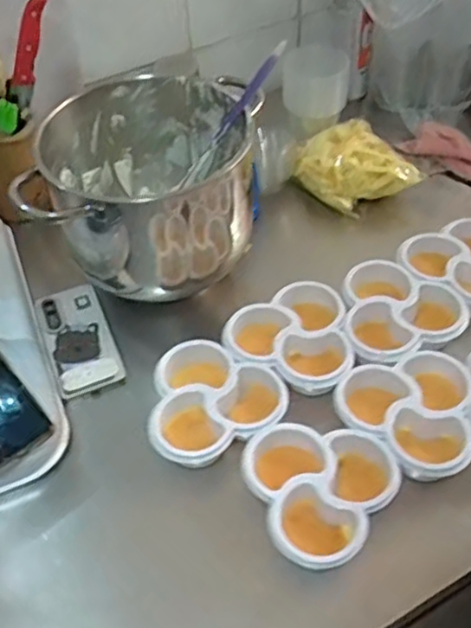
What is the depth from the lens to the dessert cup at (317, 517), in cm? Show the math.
Opposite edges: (276, 495), (354, 557)
Physical span across the line of sight ~ 9.2 cm
Apparent span = sqrt((354 - 276)**2 + (557 - 495)**2) = 100 px
Focal length ~ 660 px
Depth = focal length * physical span / apparent span = 660 * 9.2 / 100 = 60.7 cm
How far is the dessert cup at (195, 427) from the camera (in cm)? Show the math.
Opposite edges: (147, 427), (232, 427)
Physical span across the line of sight ~ 8.7 cm
Apparent span = 232 - 147 = 85 px
Depth = focal length * physical span / apparent span = 660 * 8.7 / 85 = 67.6 cm
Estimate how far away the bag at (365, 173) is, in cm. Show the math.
Opposite edges: (292, 174), (423, 178)
Physical span across the line of sight ~ 18.4 cm
Apparent span = sqrt((423 - 292)**2 + (178 - 174)**2) = 131 px
Depth = focal length * physical span / apparent span = 660 * 18.4 / 131 = 92.7 cm
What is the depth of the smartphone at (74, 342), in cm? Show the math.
Opposite edges: (63, 290), (97, 390)
Physical span across the line of sight ~ 12.6 cm
Apparent span = sqrt((97 - 63)**2 + (390 - 290)**2) = 106 px
Depth = focal length * physical span / apparent span = 660 * 12.6 / 106 = 78.5 cm
